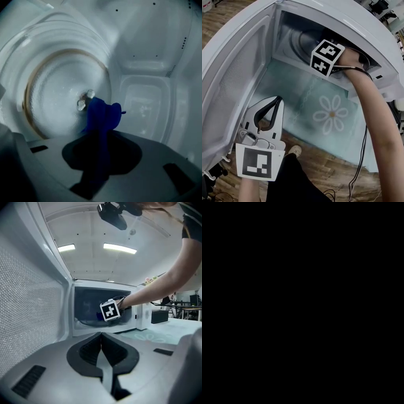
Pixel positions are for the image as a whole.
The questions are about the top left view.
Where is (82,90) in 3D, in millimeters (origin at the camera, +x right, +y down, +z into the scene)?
(-30, -17, 93)

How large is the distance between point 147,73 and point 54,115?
25.8 centimetres

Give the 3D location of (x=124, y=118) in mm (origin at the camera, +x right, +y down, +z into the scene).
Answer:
(91, 68, 216)

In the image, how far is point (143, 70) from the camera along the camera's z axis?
0.16 meters

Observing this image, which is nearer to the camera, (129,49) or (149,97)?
(129,49)

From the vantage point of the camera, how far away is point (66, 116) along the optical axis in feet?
0.25

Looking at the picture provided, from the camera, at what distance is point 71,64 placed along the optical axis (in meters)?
0.07

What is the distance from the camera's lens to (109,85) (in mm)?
155

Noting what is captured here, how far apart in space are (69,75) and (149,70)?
0.22 meters

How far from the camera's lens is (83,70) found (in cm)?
8.8

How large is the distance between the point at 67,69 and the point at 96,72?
57 millimetres

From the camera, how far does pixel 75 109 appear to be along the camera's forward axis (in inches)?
3.44

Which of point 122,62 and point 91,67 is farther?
point 122,62

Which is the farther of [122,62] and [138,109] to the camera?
[138,109]

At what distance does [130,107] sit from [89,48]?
21.6 cm

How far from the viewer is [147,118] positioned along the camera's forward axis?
6.65 inches

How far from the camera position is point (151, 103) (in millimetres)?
167
